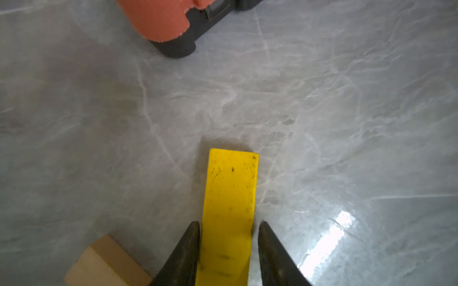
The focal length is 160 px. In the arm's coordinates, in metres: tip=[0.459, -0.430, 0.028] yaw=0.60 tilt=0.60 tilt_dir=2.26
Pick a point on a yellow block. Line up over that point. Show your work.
Yellow block: at (230, 198)
Spot straight below the gripper: (228, 231)
Error right in the image ≈ 0.002 m
Error up in the image ≈ 0.021 m
Image right, in the arm's axes = (cos(yaw), sin(yaw)) = (cos(0.60), sin(0.60)) = (0.825, 0.565)
Image up, in the arm's axes = (-sin(yaw), cos(yaw)) = (-0.565, 0.825)
Move = error right * image right + error up * image up = 0.002 * (0.825, 0.565) + 0.021 * (-0.565, 0.825) = (-0.010, 0.018) m
Target = tip + move = (0.459, -0.430) + (-0.010, 0.018) = (0.449, -0.412) m
Distance to move = sqrt((-0.010)^2 + 0.018^2) = 0.021 m
Already lined up (within 0.02 m)? 0.021 >= 0.02, so no
